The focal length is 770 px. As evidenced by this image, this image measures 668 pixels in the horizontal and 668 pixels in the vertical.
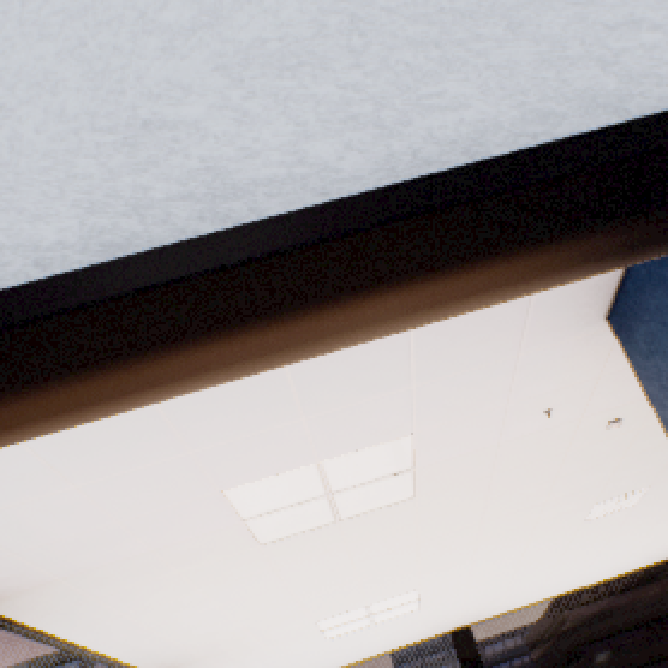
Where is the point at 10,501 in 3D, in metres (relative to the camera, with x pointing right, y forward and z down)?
(-1.33, 3.25, 0.71)

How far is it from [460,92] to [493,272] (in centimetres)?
24

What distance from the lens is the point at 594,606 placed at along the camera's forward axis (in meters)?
61.3

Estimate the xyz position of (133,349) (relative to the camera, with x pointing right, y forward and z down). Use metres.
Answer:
(-0.24, 0.98, 0.02)

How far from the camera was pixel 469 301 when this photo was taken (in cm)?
109

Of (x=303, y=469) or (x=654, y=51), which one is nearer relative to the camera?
(x=654, y=51)

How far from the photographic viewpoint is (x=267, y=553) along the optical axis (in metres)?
4.75

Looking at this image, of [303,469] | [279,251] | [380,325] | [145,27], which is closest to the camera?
[279,251]

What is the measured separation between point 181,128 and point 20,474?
242cm

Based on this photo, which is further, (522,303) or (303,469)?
(303,469)

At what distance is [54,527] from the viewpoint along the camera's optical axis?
357 centimetres

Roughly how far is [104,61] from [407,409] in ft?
8.58

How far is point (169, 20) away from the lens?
45.8 inches

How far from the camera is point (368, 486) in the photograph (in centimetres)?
425

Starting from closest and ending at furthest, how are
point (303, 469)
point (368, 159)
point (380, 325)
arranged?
point (368, 159), point (380, 325), point (303, 469)

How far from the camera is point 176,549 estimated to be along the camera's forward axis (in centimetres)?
424

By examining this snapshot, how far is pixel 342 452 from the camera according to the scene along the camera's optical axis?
12.3 feet

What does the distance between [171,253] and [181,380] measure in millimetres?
220

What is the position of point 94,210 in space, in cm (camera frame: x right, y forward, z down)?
(-29, 99, -15)

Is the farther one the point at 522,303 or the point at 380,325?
the point at 522,303

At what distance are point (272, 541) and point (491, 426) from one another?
1539mm

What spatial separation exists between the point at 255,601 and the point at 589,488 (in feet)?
8.66

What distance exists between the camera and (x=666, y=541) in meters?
8.39
